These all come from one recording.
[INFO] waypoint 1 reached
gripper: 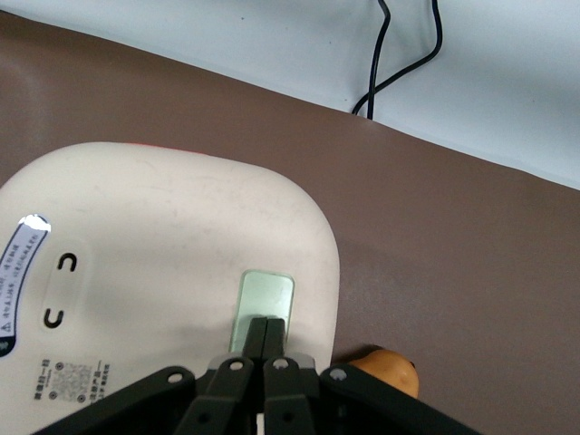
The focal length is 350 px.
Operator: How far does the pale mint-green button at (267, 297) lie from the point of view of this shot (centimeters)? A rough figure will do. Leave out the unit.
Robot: 17
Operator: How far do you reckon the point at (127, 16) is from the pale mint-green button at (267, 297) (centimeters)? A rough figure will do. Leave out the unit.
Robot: 35
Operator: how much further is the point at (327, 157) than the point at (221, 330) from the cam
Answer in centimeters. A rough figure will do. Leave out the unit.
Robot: 19
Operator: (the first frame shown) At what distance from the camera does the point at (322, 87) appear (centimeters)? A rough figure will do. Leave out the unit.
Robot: 38
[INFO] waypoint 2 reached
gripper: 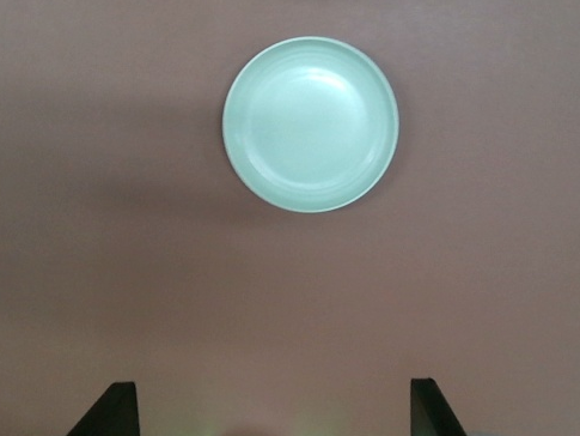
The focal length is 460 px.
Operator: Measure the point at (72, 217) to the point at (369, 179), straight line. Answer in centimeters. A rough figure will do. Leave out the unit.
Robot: 38
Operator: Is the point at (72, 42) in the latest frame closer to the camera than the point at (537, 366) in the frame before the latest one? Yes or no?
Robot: No
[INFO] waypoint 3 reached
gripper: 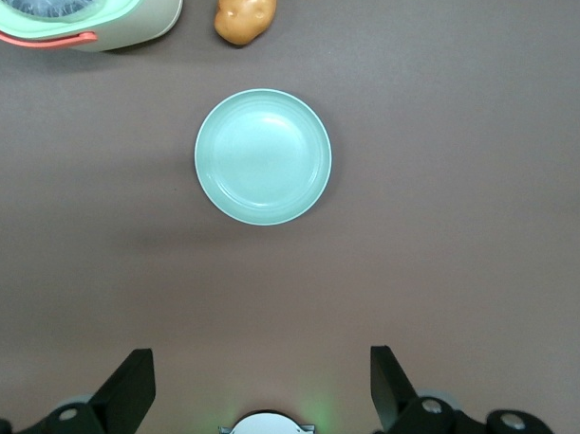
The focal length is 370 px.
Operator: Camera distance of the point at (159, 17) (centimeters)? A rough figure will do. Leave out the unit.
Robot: 43
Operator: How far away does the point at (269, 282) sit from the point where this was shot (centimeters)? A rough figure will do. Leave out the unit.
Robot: 61
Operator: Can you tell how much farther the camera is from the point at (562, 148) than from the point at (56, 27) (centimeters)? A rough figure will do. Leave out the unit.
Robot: 19
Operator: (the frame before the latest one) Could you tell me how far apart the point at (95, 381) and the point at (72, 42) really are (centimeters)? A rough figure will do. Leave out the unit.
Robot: 46
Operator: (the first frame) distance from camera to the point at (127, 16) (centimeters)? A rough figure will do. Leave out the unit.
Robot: 36
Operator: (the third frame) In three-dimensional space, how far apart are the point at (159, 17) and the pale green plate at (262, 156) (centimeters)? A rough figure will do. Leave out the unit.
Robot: 22
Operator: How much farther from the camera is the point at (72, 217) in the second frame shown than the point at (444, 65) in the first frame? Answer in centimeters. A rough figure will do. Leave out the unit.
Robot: 21
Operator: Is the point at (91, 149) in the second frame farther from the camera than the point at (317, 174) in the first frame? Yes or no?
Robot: Yes
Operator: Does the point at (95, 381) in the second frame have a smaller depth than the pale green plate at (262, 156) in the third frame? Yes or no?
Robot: No
